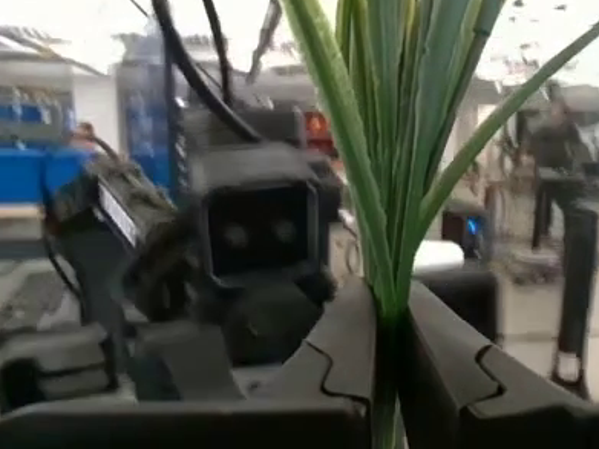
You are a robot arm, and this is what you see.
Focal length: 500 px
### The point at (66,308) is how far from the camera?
I'd say 38.9 in.

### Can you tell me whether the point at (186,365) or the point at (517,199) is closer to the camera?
Closer: the point at (186,365)

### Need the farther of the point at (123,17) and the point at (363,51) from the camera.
The point at (123,17) lies farther out.

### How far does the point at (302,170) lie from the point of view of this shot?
Roughly 7.8 in from the viewpoint.

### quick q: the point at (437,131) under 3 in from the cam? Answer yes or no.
no

